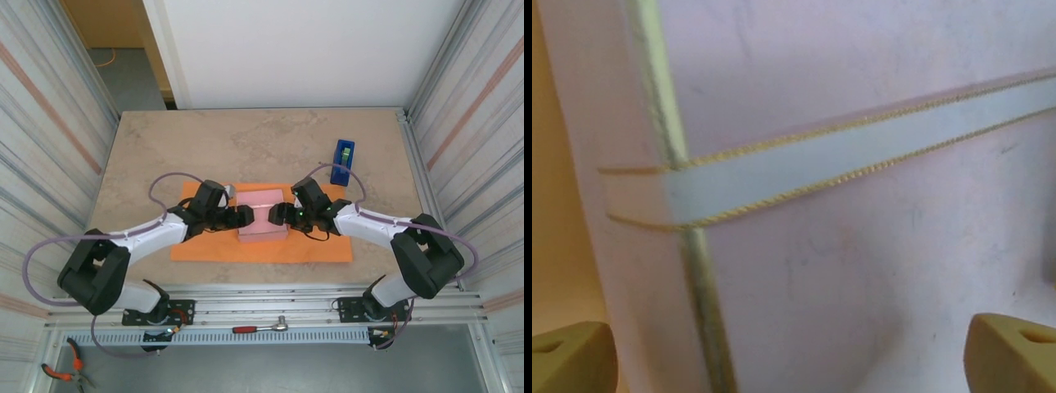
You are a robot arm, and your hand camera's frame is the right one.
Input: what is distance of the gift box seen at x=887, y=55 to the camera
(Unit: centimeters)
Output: 9.4 centimeters
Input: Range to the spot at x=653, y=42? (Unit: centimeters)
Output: 6.7 centimeters
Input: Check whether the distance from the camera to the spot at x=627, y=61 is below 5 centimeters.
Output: No
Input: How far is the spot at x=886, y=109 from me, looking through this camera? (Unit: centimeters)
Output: 9.4 centimeters
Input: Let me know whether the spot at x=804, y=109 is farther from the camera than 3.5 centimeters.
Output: Yes
